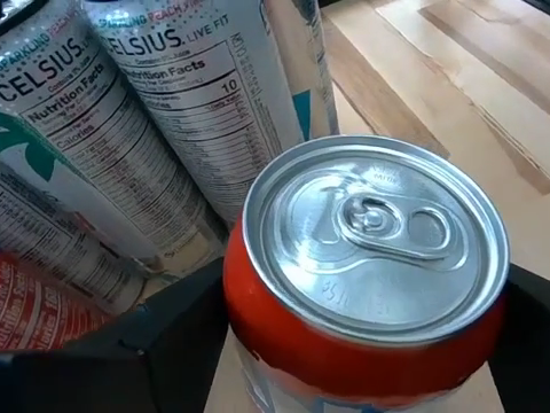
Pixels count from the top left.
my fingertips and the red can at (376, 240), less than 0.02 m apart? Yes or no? no
